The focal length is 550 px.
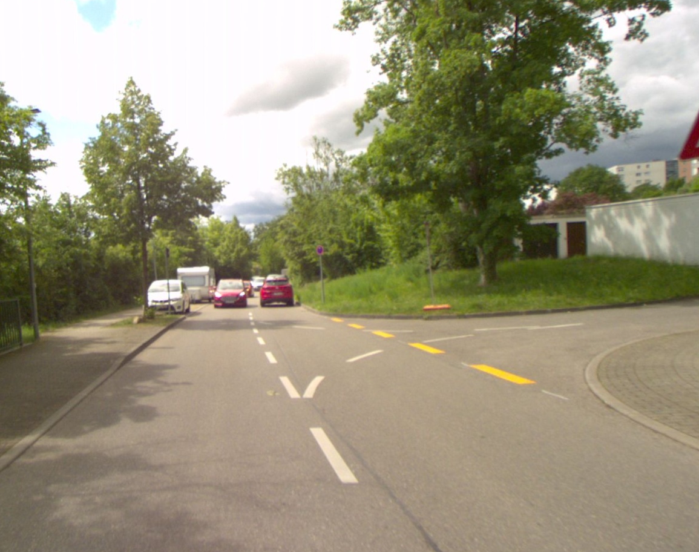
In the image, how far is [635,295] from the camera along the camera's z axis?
19179mm

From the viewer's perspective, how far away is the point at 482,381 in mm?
8676

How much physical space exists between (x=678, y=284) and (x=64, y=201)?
23605 millimetres

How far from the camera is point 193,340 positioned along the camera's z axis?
48.2ft

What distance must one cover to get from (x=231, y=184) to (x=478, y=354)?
451 inches

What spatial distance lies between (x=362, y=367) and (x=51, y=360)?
245 inches

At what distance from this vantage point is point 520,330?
14.2 m

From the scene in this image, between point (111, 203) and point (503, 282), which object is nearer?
point (111, 203)

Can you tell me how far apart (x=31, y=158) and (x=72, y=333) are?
8.19m

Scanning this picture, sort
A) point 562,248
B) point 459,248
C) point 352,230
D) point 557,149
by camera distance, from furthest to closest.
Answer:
point 352,230 → point 562,248 → point 459,248 → point 557,149

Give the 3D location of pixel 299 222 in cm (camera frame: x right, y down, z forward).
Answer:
(-434, -421, 4365)

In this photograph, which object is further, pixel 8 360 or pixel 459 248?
pixel 459 248

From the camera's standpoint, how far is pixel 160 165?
17.5 metres

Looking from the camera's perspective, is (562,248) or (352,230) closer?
(562,248)

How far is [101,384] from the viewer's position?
8171mm

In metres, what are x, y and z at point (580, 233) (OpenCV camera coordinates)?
(12.51, -2.39, 36.20)

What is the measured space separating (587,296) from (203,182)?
12.8m

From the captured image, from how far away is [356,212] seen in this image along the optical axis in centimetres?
4015

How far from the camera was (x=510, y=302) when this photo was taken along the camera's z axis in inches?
759

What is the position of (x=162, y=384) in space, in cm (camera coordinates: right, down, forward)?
(-307, 176, 848)

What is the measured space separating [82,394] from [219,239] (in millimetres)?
70362

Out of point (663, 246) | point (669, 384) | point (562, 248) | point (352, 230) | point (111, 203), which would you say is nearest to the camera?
point (669, 384)

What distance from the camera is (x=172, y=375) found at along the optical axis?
362 inches
